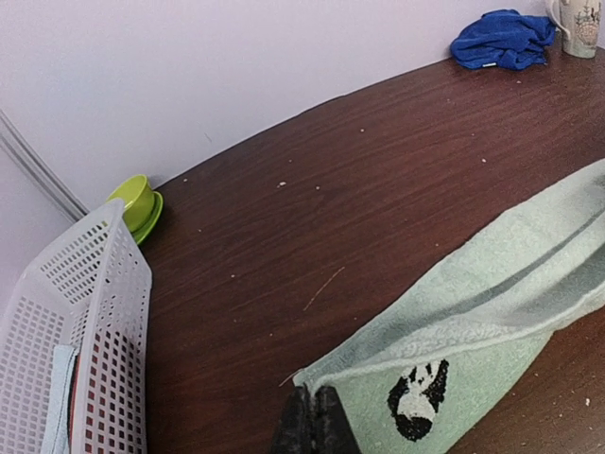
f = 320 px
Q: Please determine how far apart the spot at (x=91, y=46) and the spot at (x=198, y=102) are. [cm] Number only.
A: 21.0
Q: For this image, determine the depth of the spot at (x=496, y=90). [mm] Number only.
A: 397
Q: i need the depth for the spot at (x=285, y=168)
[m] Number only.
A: 0.430
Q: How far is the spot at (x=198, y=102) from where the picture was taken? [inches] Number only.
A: 18.7
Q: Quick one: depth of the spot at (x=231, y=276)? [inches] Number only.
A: 13.2
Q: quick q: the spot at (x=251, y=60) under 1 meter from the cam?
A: Yep
